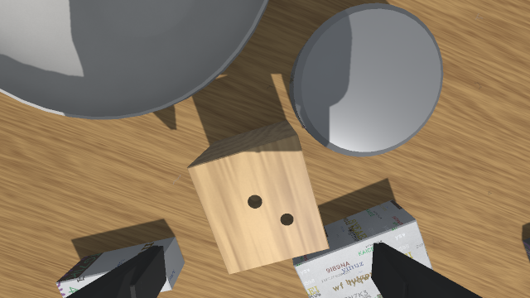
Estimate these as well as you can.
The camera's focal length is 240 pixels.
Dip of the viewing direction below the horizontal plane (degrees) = 77
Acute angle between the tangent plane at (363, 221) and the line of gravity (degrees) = 0
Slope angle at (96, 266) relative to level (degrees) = 90
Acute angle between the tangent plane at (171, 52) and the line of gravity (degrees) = 64
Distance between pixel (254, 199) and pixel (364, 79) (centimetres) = 8.9
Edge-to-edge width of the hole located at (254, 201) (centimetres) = 0.7
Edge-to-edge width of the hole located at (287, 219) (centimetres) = 0.7
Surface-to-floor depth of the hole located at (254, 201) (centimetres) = 0.9
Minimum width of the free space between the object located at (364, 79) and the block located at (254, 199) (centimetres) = 0.7
